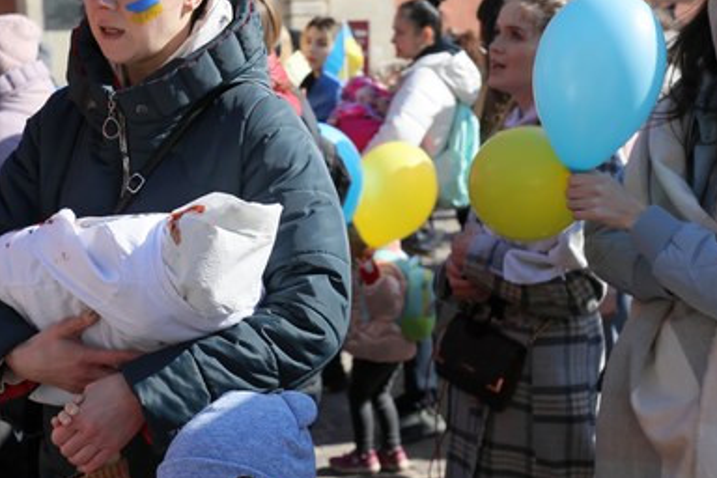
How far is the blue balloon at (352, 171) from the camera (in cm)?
409.4
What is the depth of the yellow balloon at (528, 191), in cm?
273.4
